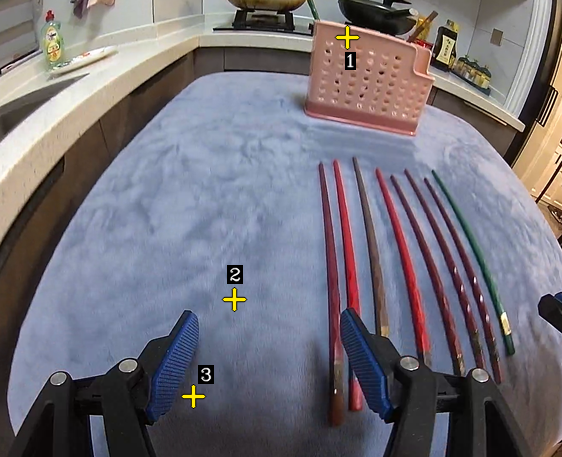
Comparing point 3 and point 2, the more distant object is point 2.
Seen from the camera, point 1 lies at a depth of 260 millimetres.
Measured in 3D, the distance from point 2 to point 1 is 327 millimetres.
